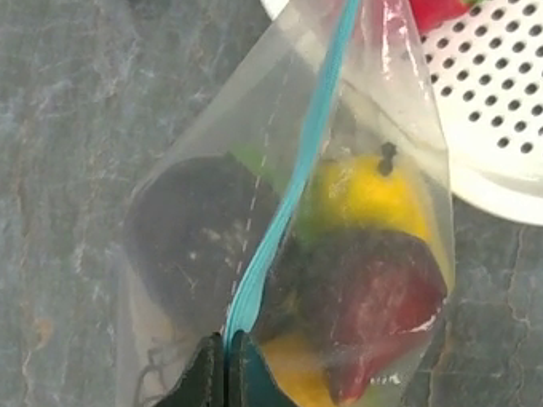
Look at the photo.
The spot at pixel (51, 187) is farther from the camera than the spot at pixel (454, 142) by 76 millimeters.
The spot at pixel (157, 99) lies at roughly 419 millimeters from the camera.
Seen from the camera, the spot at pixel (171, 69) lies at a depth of 419 millimeters.
